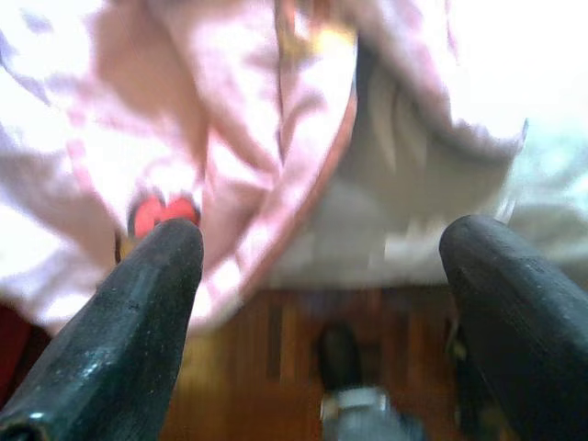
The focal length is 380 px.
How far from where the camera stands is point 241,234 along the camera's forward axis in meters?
0.220

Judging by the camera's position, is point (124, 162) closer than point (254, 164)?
No

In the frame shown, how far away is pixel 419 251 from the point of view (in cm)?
27.5

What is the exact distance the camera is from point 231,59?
7.97 inches

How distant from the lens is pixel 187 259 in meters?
0.087

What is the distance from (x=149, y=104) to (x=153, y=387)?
0.698 ft

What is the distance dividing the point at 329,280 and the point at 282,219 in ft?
0.376

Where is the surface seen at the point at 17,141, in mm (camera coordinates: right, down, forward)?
(-180, -51, 237)

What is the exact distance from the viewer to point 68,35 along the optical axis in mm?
240

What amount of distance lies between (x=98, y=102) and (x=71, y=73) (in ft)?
0.085

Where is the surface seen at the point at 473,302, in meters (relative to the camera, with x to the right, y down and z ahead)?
(0.041, 0.019, 0.084)

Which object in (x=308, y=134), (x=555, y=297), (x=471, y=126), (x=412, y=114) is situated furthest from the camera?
(x=412, y=114)

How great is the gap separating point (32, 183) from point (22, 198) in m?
0.014

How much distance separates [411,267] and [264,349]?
63.9 cm

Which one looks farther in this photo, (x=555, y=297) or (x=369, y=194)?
(x=369, y=194)

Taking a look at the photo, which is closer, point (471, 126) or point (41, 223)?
point (471, 126)

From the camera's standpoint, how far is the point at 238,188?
0.701ft

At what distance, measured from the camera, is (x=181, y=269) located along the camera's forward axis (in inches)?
3.24

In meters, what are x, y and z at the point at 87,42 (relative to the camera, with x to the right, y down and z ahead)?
(-0.136, -0.116, 0.239)

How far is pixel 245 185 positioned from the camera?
21.2cm

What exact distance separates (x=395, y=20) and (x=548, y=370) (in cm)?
18.4

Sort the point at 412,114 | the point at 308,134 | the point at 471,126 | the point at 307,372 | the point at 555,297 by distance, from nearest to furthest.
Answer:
the point at 555,297
the point at 308,134
the point at 471,126
the point at 412,114
the point at 307,372

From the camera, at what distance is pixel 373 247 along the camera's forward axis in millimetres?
275
